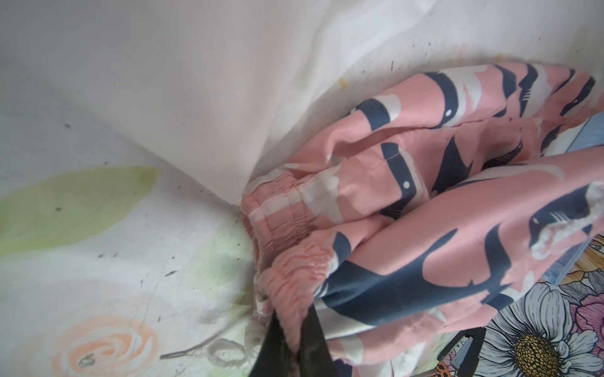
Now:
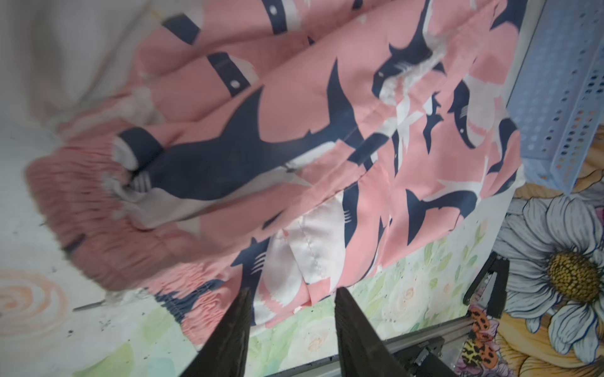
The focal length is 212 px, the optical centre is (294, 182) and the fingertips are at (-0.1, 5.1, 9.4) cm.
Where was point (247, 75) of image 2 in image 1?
[413, 176]
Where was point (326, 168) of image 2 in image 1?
[461, 305]
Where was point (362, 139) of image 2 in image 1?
[498, 286]
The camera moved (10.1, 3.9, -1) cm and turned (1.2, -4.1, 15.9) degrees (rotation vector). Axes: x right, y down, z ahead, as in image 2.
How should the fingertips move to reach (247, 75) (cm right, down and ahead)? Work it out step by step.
Match in image 1: (413, 176)
Lens distortion: small
Without the rotation = (413, 176) rotated by (-1.2, 4.1, -15.9) degrees = (427, 144)
Shift in x = 427 − 247 = 180 px
Pixels from centre = 427 − 294 = 133 px
Depth = (focal length × move right − pixels from centre × move ahead) / shift = (212 × 10.1 − 133 × (-1)) / 180 = (2141.2 − (-133)) / 180 = 2274.2 / 180 = 12.6 cm
Right of the camera ≈ -2.8 cm
Down from the camera ≈ -5.9 cm
Offset = (right, down, depth) − fingertips = (-2.8, -5.9, 12.6) − (-0.1, 5.1, 9.4) = (-2.7, -11.0, 3.2) cm
Between the fingers? no
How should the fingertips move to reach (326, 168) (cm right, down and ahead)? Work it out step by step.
Match in image 1: (461, 305)
Lens distortion: small
Without the rotation = (461, 305) rotated by (-1.2, 4.1, -15.9) degrees = (520, 263)
Shift in x = 520 − 326 = 194 px
Pixels from centre = 520 − 294 = 226 px
Depth = (focal length × move right − pixels from centre × move ahead) / shift = (212 × 10.1 − 226 × (-1)) / 194 = (2141.2 − (-226)) / 194 = 2367.2 / 194 = 12.2 cm
Right of the camera = (x − centre x) × depth / focal length = (326 − 294) × 12.2 / 212 = 1.8 cm
Down from the camera = (y − centre y) × depth / focal length = (168 − 182) × 12.2 / 212 = -0.8 cm
Offset = (right, down, depth) − fingertips = (1.8, -0.8, 12.2) − (-0.1, 5.1, 9.4) = (1.9, -5.9, 2.8) cm
Between the fingers? no
